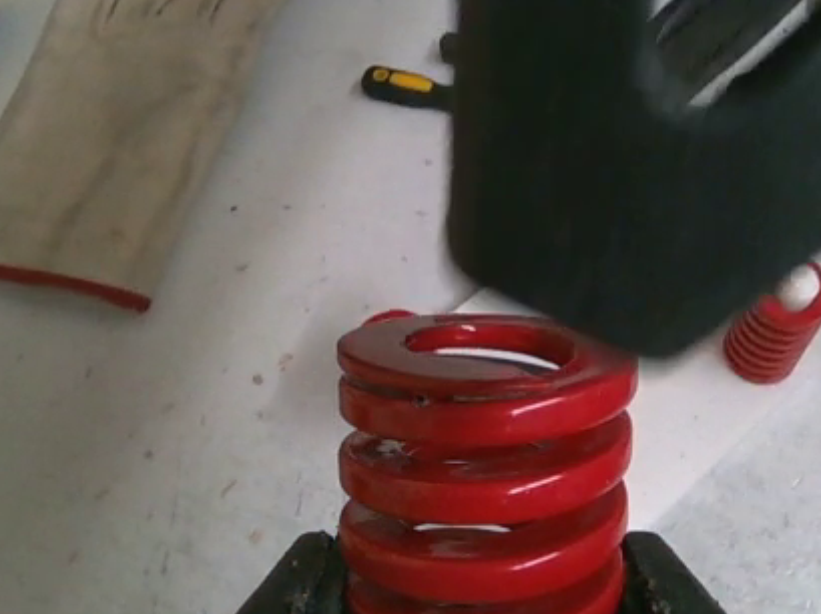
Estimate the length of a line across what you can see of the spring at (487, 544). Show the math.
Physical size: about 2.9 cm
Edge pixels: (340, 544), (619, 544)
Size in pixels = 619 - 340 = 279 px
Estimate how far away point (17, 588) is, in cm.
30.5
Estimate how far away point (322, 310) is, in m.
0.361
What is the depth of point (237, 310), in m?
0.363
